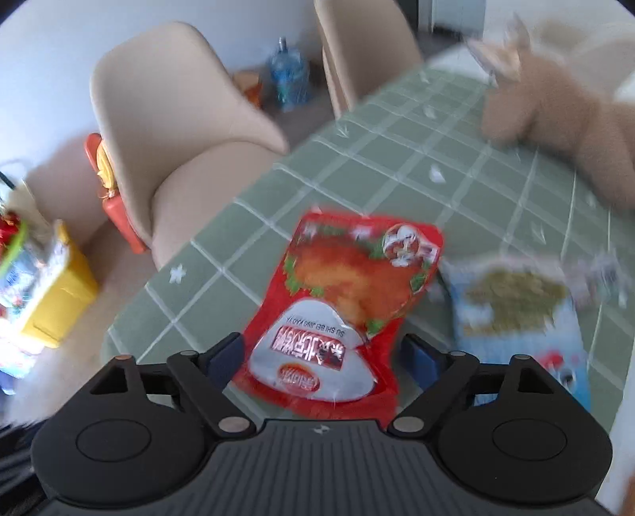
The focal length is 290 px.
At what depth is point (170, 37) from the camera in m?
0.579

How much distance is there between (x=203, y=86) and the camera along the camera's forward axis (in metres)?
0.721

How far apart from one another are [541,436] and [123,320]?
0.249 meters

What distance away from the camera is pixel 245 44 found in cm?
141.8

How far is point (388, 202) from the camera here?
0.221 m

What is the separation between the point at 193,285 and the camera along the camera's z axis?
0.654 ft

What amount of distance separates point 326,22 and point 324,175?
0.570m

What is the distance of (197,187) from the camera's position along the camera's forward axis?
75.9 centimetres

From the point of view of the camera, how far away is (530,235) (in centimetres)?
19.3

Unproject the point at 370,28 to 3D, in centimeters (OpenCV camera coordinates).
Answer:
(12.9, -64.0, 60.3)

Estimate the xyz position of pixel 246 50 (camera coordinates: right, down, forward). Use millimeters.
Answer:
(-473, -1350, 1455)

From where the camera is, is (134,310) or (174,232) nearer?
(134,310)

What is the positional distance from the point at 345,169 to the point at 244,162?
625 millimetres

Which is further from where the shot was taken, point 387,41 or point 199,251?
point 387,41

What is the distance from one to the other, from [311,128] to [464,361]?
1.745m

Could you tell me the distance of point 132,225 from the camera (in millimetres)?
681

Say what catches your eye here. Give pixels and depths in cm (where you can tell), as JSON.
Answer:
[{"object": "brown stuffed animal", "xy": [556, 119], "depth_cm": 19.0}, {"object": "table", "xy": [381, 175], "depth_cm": 23.7}, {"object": "red snack bag", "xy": [345, 314]}, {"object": "blue snack bag", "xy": [520, 318], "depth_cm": 14.3}]

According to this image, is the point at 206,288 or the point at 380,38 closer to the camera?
the point at 206,288
